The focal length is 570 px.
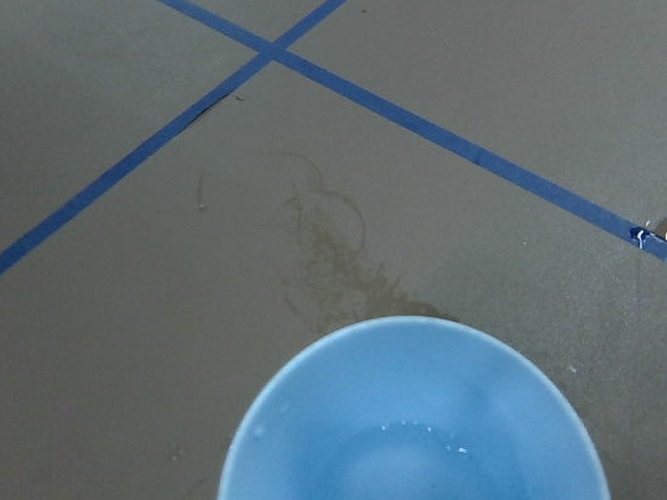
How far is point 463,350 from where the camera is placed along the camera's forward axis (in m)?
0.135

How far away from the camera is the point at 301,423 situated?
0.148 meters

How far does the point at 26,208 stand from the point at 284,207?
0.122 meters

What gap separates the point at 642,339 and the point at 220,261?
0.556 feet

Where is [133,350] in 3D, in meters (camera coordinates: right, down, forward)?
(-0.078, 0.039, 0.227)

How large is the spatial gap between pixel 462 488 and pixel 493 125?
0.169 m

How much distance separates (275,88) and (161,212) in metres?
0.091

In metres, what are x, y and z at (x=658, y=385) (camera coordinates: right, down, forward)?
(0.116, 0.048, 0.201)

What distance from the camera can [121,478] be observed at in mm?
202

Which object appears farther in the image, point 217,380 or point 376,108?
point 376,108

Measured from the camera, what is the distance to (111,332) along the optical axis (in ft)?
0.763

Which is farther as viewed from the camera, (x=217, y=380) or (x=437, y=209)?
(x=437, y=209)

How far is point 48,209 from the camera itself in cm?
26.9

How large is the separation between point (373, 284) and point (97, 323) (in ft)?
0.371

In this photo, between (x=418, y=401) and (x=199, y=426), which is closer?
(x=418, y=401)

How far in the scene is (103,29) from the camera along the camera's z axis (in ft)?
1.117

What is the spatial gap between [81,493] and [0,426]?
43 millimetres

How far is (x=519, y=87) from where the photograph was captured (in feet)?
0.932

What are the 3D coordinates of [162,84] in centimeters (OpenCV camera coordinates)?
(-9.2, -8.9, 30.9)

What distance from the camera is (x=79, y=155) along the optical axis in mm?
286

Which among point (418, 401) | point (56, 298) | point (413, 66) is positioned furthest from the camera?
point (413, 66)

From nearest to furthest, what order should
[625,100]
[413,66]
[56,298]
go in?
[56,298]
[625,100]
[413,66]

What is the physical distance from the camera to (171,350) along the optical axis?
0.226m
